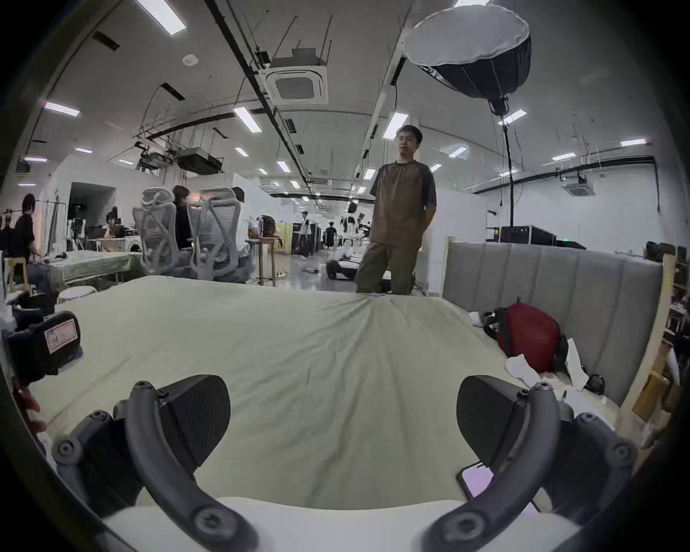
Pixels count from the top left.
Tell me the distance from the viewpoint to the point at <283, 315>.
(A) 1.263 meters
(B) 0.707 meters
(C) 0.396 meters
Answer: (B) 0.707 meters
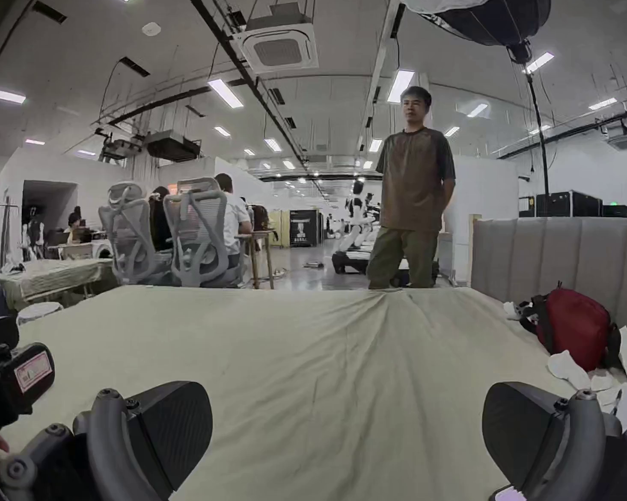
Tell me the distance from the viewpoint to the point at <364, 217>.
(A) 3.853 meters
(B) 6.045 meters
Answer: (A) 3.853 meters
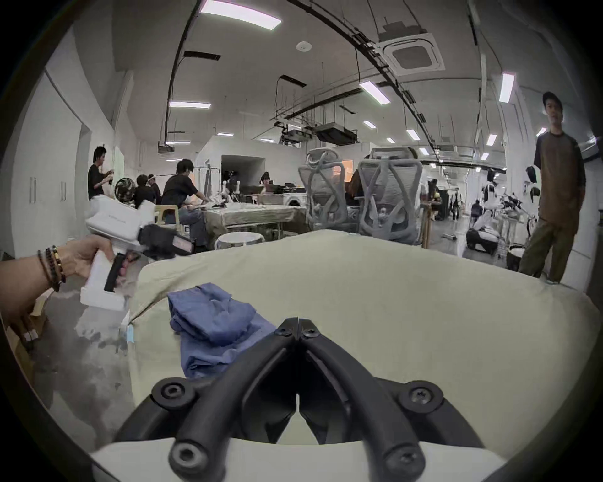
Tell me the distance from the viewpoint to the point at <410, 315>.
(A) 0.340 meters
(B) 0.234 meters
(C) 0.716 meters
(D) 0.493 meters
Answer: (A) 0.340 meters
